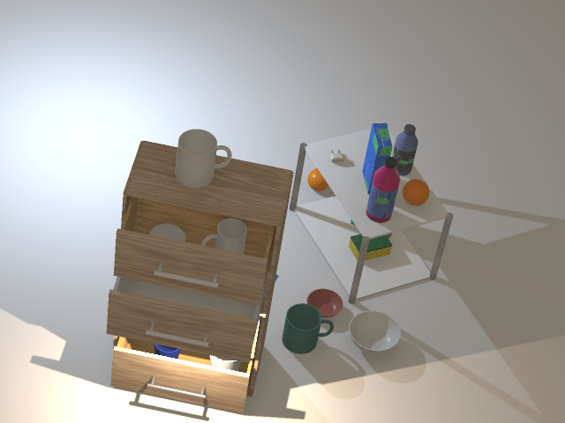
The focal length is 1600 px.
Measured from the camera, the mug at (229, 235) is 3.7 metres away.
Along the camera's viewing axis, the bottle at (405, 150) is 4.2 metres out.
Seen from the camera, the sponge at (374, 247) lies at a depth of 4.3 metres.
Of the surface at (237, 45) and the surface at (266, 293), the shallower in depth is the surface at (266, 293).
